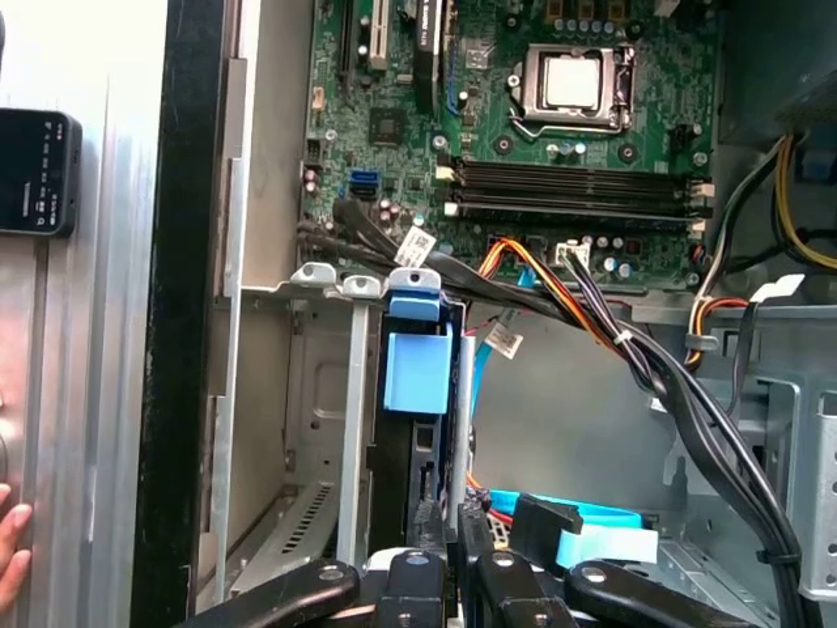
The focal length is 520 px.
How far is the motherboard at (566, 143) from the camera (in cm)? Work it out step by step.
Real size ≈ 24.3 cm
Edges: (308, 135), (712, 148)
Size in the image = √((712 − 308)² + (148 − 135)²) = 404 px
Depth = focal length × real size ÷ size in the image = 520 × 24.3 ÷ 404 = 31.3 cm
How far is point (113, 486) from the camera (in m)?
0.337
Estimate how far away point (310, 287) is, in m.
0.183
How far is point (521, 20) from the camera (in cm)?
30.9
